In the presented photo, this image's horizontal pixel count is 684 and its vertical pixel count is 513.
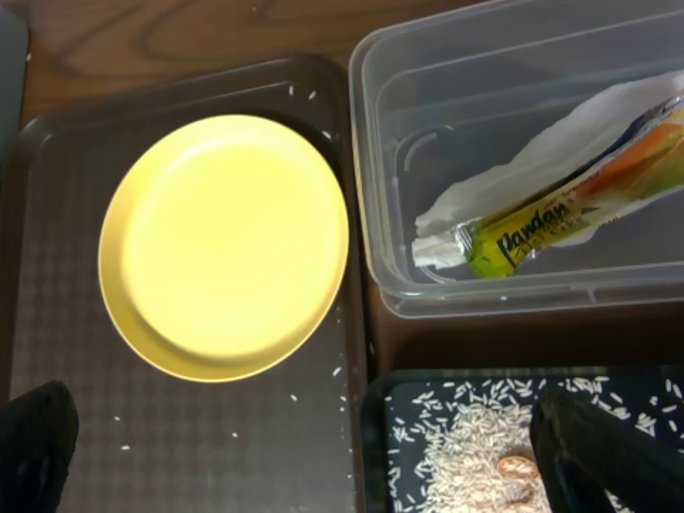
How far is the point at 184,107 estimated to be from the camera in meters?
0.356

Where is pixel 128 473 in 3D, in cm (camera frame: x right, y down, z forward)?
(-14.9, 15.2, 30.9)

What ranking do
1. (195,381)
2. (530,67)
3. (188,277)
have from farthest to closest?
(188,277), (195,381), (530,67)

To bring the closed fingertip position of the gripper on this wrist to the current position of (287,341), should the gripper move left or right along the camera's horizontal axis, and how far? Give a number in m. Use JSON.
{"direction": "left", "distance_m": 0.027}

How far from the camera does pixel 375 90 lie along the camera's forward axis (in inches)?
9.03

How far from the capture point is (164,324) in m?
0.322

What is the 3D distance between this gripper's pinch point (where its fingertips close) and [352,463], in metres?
0.211

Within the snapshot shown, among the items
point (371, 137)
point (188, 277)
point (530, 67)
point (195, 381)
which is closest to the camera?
point (371, 137)

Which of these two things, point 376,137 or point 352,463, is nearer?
point 376,137

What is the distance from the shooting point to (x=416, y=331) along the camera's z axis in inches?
11.59

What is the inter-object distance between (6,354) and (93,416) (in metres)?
0.097

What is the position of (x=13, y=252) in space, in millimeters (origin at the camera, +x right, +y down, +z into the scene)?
(-274, -3, 360)

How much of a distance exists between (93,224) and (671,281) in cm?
39.1

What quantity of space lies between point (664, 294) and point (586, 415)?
0.766 feet

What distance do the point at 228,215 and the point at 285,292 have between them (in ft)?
0.237

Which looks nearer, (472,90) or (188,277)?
(472,90)

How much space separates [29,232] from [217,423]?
0.752ft

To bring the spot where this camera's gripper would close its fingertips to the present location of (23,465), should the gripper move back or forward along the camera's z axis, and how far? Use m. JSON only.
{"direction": "back", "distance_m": 0.020}

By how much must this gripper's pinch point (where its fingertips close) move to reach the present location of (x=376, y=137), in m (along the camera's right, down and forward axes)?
(0.026, -0.093, 0.134)

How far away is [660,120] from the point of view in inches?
9.52

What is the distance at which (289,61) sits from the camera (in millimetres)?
342

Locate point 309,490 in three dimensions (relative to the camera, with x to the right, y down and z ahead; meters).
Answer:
(-0.020, 0.145, 0.286)

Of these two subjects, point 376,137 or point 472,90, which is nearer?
point 376,137

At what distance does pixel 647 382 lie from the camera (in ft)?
0.873

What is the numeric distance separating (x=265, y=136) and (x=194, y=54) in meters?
0.114

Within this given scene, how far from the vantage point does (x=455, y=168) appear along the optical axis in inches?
12.01

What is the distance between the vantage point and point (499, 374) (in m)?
0.280
